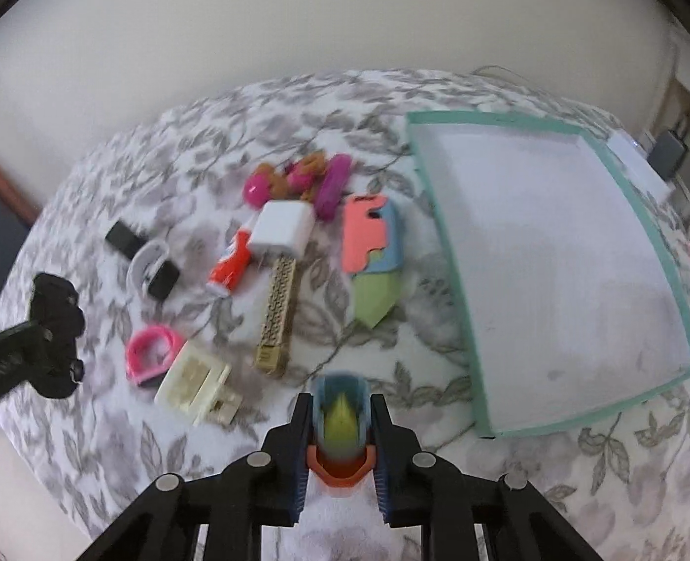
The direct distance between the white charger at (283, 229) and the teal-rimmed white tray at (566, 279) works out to 221 mm.
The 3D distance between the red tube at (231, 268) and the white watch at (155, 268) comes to 73 mm.
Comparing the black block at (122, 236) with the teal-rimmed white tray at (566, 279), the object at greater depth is the black block.
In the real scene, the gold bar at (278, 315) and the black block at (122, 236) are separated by 200 mm, point to point.
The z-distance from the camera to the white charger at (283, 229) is 220 mm.
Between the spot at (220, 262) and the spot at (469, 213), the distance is 202 mm.
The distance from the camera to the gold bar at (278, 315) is 192 mm.
